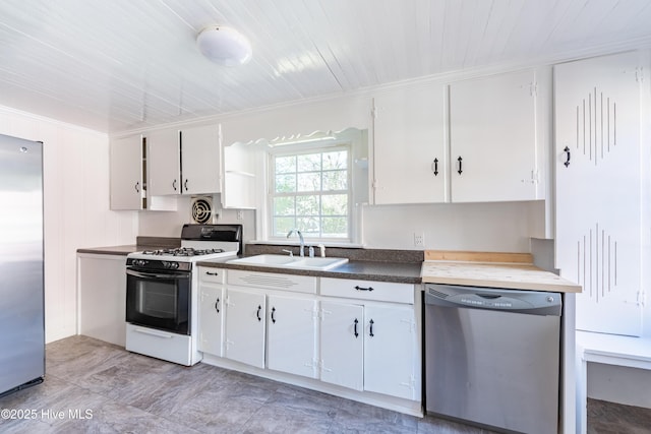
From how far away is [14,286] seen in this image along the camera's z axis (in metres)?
1.98

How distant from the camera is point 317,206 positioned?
2.93 m

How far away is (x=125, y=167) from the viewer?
3.41 meters

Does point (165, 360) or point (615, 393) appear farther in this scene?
point (165, 360)

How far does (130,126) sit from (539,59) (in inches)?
152

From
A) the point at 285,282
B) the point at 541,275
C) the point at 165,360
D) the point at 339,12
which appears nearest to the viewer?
the point at 339,12

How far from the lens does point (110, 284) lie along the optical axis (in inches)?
118

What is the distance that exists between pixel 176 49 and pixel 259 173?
4.88 ft

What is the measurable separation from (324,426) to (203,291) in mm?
1430

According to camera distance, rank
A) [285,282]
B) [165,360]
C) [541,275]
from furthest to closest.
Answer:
1. [165,360]
2. [285,282]
3. [541,275]

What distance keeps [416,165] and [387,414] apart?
1.73m

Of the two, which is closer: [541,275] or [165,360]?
[541,275]

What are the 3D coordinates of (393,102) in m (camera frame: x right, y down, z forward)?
(0.52, -0.89, 2.23)

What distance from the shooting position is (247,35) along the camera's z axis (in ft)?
5.39

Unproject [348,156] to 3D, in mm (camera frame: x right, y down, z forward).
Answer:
(220, -586, 2785)

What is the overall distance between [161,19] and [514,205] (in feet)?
8.50

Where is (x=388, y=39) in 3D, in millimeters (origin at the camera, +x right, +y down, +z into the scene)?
(369, -1049, 1709)

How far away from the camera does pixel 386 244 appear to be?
8.39 feet

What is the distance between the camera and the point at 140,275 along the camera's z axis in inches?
105

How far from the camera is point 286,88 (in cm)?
233

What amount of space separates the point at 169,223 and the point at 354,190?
7.81 ft

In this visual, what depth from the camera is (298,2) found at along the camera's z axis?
141 centimetres

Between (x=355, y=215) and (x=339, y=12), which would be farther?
(x=355, y=215)
